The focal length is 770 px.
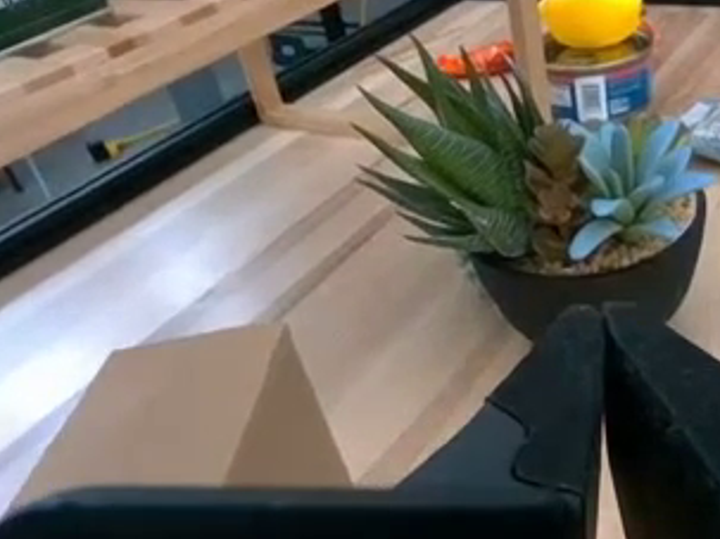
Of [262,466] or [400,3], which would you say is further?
[400,3]

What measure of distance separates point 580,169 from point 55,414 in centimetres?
27.2

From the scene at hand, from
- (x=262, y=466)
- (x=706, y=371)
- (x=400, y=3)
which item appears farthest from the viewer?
(x=400, y=3)

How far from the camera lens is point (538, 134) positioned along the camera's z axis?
0.265 meters

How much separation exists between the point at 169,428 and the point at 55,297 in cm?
31.7

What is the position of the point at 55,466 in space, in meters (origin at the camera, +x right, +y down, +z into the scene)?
(-0.069, 0.046, 0.200)

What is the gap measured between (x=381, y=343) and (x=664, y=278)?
0.466ft

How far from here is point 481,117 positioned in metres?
0.293

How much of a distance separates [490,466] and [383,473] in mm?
252

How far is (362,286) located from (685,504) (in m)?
0.355

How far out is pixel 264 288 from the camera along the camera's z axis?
1.440ft

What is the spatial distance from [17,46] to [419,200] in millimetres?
144

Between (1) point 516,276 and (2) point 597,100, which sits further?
(2) point 597,100

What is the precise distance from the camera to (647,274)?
27.9 centimetres

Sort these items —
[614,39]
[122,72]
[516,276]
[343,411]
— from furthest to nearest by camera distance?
[614,39]
[343,411]
[516,276]
[122,72]

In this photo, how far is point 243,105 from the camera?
644 millimetres

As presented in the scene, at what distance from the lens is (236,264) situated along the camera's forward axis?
1.536 feet

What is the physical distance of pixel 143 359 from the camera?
0.226 metres

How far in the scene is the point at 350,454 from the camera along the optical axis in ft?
1.051

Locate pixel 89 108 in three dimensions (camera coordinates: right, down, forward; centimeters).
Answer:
(-7.9, -4.9, 24.6)

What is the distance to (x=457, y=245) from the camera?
0.988ft

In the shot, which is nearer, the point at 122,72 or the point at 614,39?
the point at 122,72

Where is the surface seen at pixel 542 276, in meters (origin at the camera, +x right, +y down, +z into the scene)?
(0.069, 0.003, 0.286)
